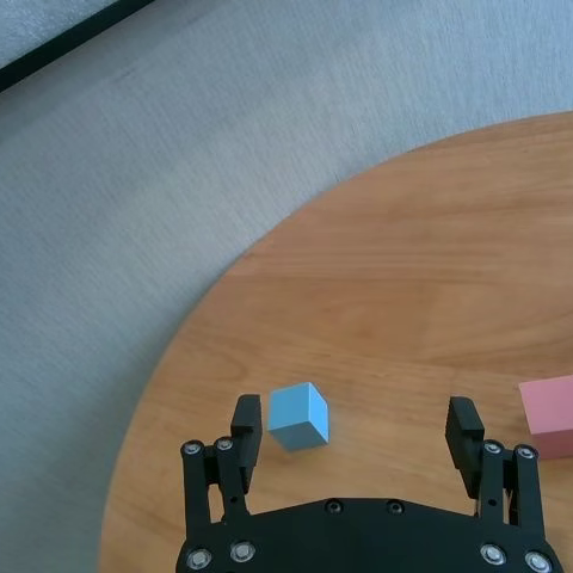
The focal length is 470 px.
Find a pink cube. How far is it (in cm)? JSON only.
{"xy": [559, 417], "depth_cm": 23.1}
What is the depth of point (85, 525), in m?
0.541
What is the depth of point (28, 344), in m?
0.431
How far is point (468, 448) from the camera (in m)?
0.144
